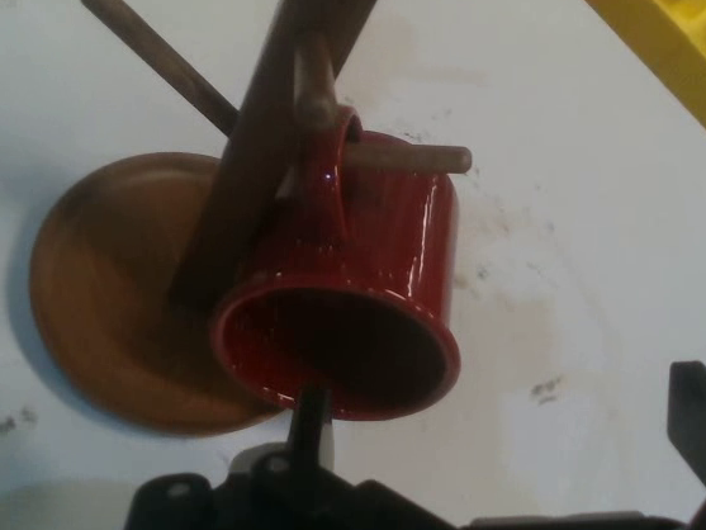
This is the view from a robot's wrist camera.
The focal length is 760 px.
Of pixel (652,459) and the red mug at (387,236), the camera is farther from pixel (652,459).
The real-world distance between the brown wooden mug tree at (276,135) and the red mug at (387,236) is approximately 5.9 cm.
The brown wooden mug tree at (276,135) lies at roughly 25.3 cm from the camera.
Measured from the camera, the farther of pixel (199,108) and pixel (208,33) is pixel (208,33).
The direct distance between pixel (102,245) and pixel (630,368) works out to 31.7 cm.
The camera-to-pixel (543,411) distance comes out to 43.3 cm.
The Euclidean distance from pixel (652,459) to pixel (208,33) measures 36.4 cm.
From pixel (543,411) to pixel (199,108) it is 26.8 cm.
